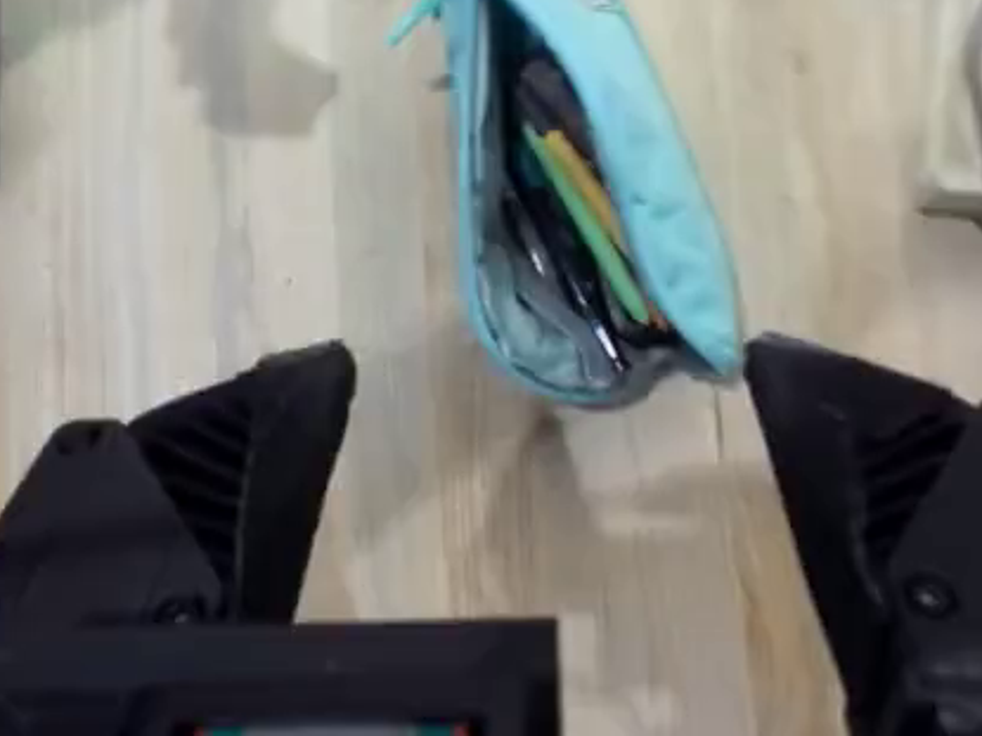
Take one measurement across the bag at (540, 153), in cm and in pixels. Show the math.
True size ~ 9.1 cm
Edge pixels: (458, 176), (673, 118)
Apparent size = sqrt((673 - 458)**2 + (176 - 118)**2) = 223 px
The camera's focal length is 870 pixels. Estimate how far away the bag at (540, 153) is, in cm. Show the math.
Distance = focal length * true size / apparent size = 870 * 9.1 / 223 = 35.5 cm
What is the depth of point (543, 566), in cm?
40.6
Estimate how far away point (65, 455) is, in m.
0.138
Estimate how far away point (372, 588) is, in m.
0.418
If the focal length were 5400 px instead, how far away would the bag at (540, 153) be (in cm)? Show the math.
Distance = focal length * true size / apparent size = 5400 * 9.1 / 223 = 220.4 cm
